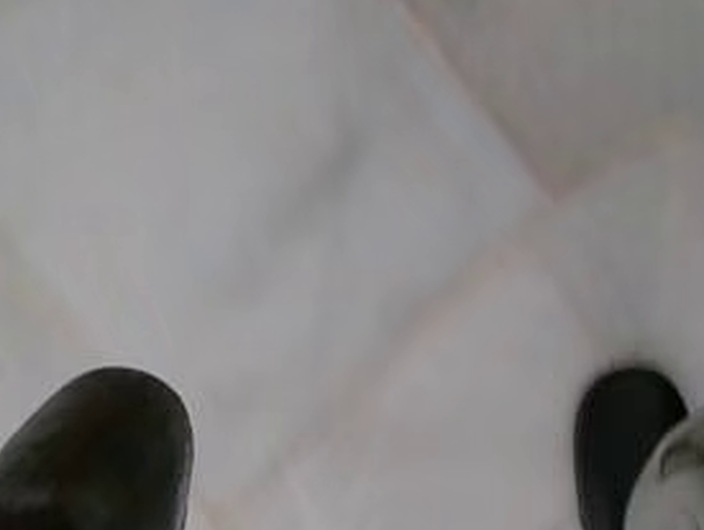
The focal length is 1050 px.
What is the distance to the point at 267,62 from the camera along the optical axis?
65.7 centimetres

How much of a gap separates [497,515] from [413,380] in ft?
0.318

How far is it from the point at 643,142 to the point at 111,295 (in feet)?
1.109

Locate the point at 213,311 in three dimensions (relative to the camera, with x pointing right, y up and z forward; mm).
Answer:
(-84, -29, 650)

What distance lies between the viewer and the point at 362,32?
65.0 cm

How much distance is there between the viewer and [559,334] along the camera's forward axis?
61.8cm

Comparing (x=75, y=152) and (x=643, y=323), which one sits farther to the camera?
(x=75, y=152)

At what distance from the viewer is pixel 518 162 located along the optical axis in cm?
63.0

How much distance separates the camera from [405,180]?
639 mm

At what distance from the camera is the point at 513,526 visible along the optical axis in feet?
2.009

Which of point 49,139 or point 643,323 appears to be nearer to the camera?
point 643,323

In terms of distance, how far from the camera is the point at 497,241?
24.71 inches

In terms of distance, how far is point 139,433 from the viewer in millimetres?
92

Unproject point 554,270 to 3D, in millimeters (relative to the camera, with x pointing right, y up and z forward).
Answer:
(122, -3, 621)

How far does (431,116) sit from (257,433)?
22.0 cm

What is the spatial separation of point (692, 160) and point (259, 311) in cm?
27.4

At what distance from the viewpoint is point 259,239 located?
64.9 cm

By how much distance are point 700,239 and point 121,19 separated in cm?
37.8

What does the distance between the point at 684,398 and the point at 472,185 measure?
0.179m

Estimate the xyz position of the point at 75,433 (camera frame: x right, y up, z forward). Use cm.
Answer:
(-2.3, -1.4, 8.8)
